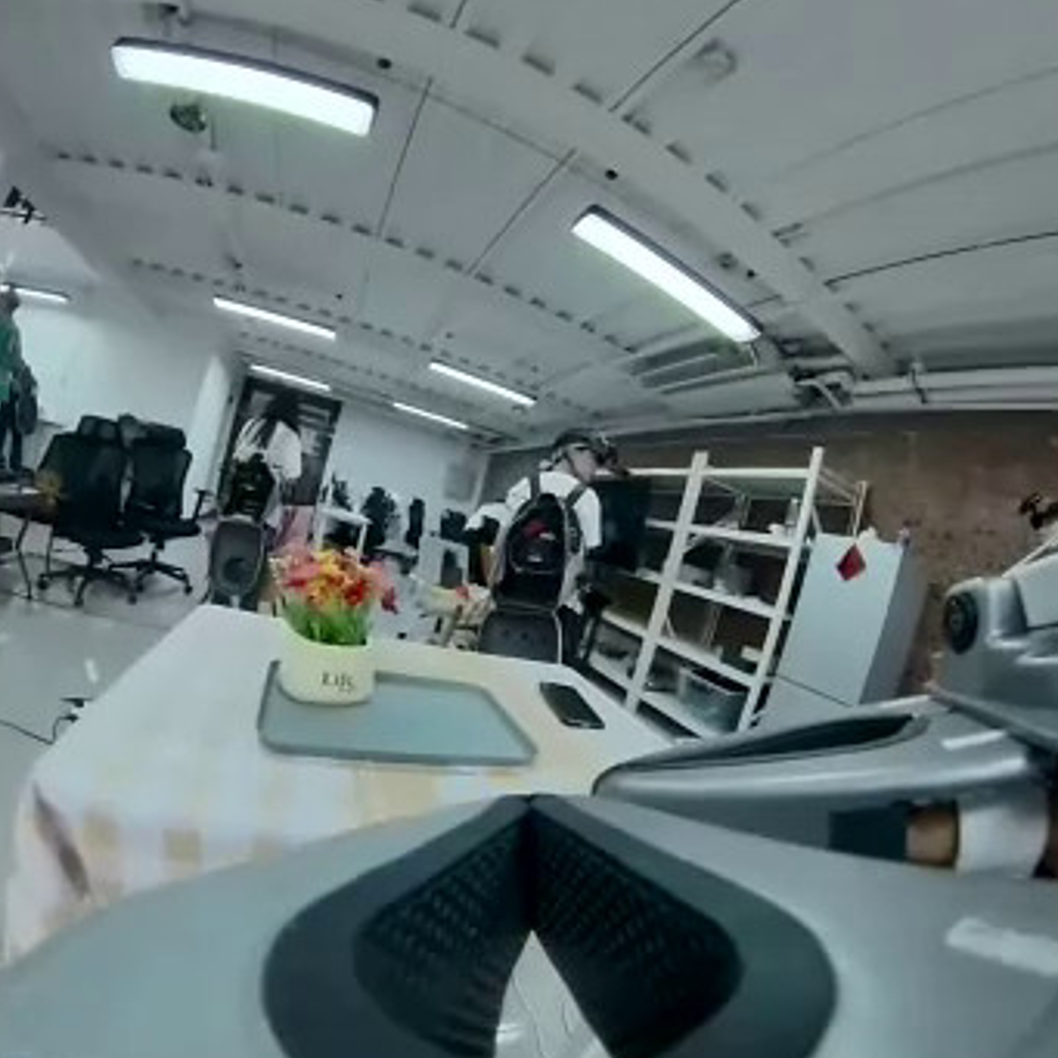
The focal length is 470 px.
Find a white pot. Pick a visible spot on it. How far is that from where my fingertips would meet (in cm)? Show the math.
Where the fingertips would meet: pixel (549, 790), depth ≈ 11.0 cm
White pot: pixel (330, 677), depth ≈ 55.5 cm
Ahead = object depth − fingertip depth = 55.5 − 11.0 = 44.5 cm
Right of the fingertips ≈ -24.1 cm
Down from the fingertips ≈ 7.6 cm
Straight-line distance = √(ahead² + right² + down²) = √(44.5² + (-24.1)² + 7.6²) = 51.2 cm
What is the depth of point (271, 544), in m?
2.778
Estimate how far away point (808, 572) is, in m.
2.405
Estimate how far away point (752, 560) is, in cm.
340.1
